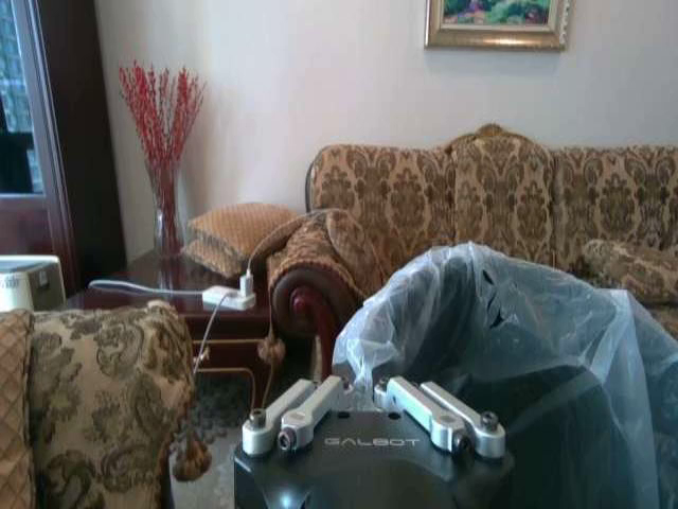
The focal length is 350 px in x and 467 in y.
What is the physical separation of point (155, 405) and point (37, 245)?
1.488 meters

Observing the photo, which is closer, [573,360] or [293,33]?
[573,360]

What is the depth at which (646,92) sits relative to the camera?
2.060 m

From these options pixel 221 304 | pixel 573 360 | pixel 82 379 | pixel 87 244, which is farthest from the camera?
pixel 87 244

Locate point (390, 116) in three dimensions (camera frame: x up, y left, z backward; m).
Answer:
(0.623, -0.281, -2.041)

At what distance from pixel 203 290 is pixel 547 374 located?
1.447m

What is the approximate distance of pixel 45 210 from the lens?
5.362ft

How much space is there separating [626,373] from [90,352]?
87.4 cm

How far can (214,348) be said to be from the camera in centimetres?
133.1

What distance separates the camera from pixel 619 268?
1.555 metres

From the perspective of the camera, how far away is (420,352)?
23.4 cm

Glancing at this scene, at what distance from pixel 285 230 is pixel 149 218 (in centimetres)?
99.2

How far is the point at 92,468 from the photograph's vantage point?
65.6 centimetres

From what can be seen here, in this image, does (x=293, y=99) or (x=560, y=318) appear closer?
(x=560, y=318)

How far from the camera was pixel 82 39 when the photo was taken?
69.02 inches

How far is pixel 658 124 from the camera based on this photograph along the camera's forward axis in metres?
2.090

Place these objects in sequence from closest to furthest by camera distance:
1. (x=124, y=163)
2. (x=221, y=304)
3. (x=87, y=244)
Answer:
(x=221, y=304) → (x=87, y=244) → (x=124, y=163)

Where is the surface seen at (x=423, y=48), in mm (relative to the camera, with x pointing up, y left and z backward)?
(904, -466, -1990)

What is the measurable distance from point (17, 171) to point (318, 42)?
1587 millimetres

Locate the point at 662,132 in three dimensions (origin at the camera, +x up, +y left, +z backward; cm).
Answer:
(56.7, -196.8, -209.6)

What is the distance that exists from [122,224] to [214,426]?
1.144m

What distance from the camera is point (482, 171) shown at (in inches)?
71.71

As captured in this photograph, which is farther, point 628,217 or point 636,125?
point 636,125
